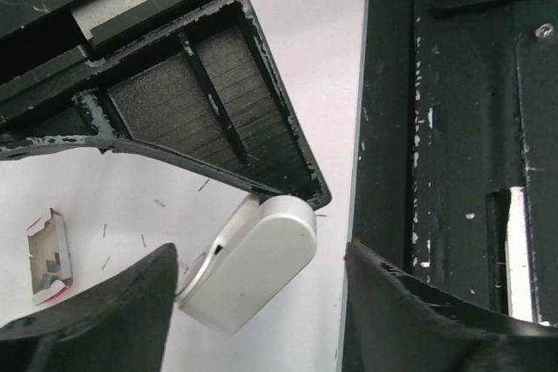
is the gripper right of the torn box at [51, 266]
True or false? True
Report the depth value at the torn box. That's 32.8 centimetres.
